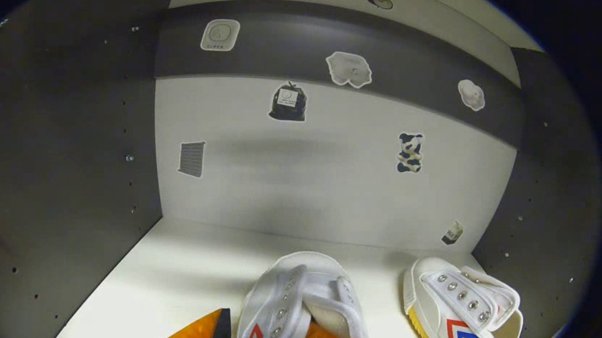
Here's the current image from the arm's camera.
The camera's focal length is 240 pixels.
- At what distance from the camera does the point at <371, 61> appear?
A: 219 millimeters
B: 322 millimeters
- A
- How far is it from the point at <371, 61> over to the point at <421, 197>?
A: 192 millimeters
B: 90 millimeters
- A
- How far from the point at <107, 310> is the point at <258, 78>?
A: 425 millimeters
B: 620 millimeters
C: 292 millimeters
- C
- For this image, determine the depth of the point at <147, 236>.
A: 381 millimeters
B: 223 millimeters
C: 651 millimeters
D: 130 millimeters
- B
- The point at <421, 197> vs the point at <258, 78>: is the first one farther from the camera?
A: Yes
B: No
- A
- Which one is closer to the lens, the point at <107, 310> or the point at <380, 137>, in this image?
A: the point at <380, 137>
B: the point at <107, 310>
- B
